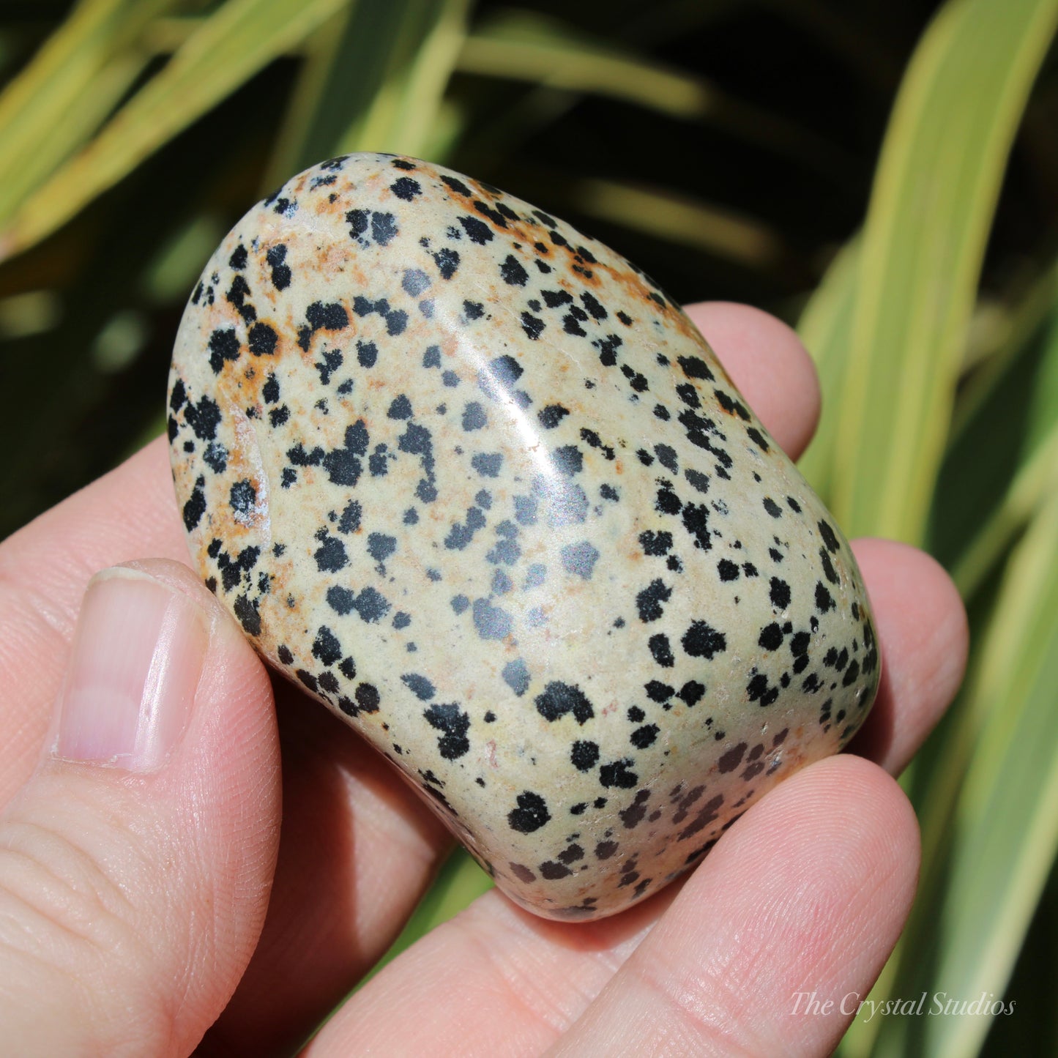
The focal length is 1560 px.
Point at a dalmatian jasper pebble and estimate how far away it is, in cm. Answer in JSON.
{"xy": [512, 525], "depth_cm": 11.7}
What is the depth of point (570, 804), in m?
0.117
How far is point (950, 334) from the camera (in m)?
0.156
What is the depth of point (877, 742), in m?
0.139
